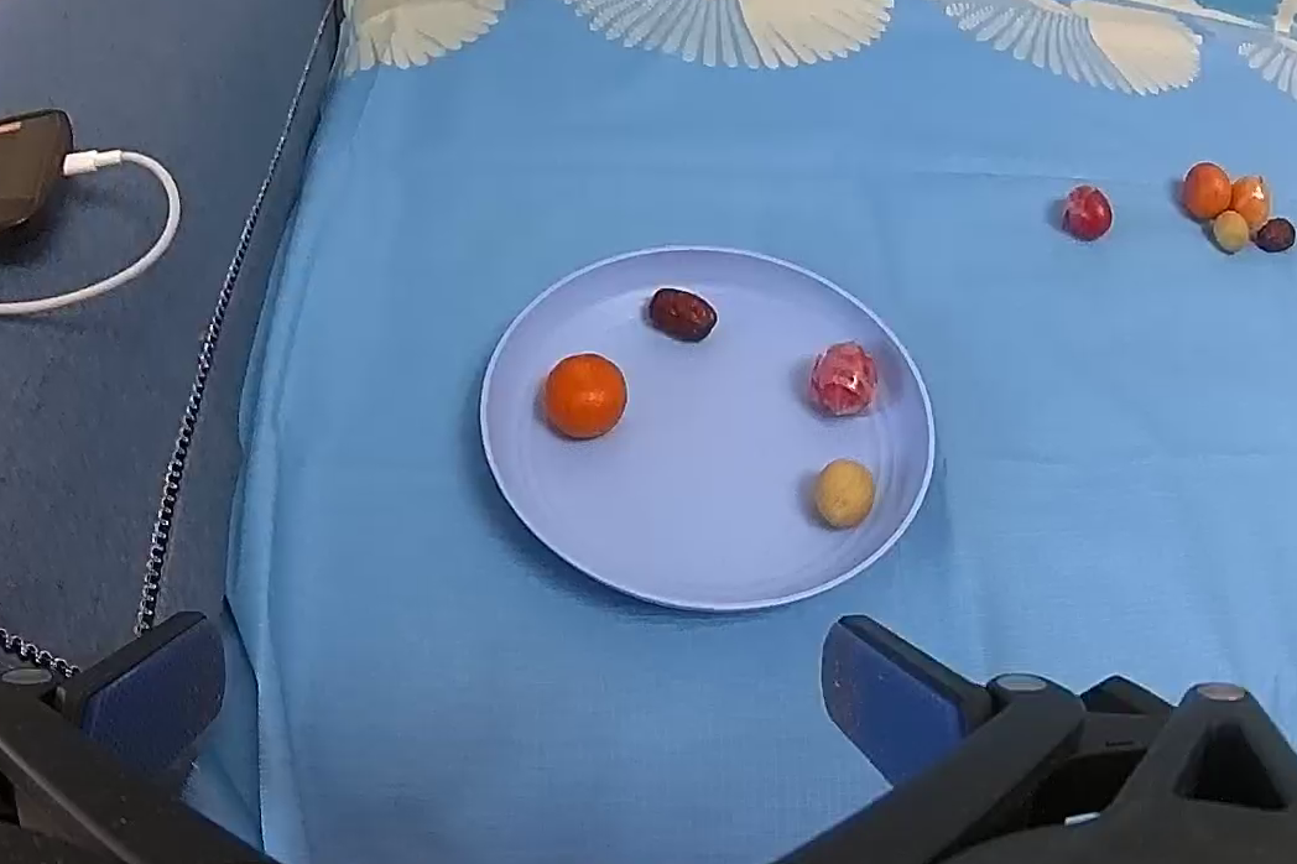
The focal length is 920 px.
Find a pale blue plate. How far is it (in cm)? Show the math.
Pixel: (681, 552)
Endpoints: (480, 396), (934, 461)
Span in pixels = sqrt((934 - 480)^2 + (461 - 396)^2) = 459 px
Real span ≈ 19.7 cm
Depth = focal length * real span / span in pixels = 920 * 19.7 / 459 = 39.5 cm
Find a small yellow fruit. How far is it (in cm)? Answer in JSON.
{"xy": [842, 494], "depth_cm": 35.5}
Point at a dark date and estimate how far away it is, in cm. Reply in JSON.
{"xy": [683, 315], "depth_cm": 42.8}
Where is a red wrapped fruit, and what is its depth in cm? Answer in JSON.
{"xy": [844, 379], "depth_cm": 38.9}
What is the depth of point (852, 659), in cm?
12.7
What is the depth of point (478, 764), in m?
0.32
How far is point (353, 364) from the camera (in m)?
0.44
